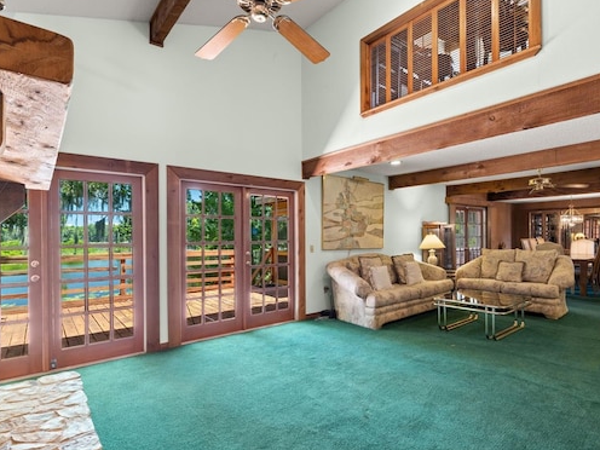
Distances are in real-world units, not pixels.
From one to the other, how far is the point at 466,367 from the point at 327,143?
3052 millimetres

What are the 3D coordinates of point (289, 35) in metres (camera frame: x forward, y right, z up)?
(2.82, -0.07, 1.42)

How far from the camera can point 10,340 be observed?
132 inches

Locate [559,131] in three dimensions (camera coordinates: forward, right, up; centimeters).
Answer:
(333, 243, 87)

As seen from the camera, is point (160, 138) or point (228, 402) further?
point (160, 138)

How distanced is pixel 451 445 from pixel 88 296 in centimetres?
342

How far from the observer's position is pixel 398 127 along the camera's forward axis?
3.86 m

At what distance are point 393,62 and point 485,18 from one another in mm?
1079

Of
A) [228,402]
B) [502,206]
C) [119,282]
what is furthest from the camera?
[502,206]

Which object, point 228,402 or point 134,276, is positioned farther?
point 134,276

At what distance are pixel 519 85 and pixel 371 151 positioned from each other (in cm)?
160

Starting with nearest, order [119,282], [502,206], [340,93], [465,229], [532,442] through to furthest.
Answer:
1. [532,442]
2. [119,282]
3. [340,93]
4. [465,229]
5. [502,206]

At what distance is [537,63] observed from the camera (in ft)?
9.20

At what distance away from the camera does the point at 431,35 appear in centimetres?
369

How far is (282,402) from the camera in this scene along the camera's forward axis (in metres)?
2.66

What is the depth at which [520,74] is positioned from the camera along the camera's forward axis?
9.50 feet

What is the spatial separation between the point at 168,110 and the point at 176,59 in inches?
23.0

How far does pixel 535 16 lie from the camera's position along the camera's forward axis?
9.22ft

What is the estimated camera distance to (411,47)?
383 centimetres

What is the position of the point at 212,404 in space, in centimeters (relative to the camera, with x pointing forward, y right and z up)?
(265, -63, -129)

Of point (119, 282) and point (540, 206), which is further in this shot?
point (540, 206)

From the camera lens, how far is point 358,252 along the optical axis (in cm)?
590

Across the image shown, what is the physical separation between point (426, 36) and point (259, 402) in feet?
12.4
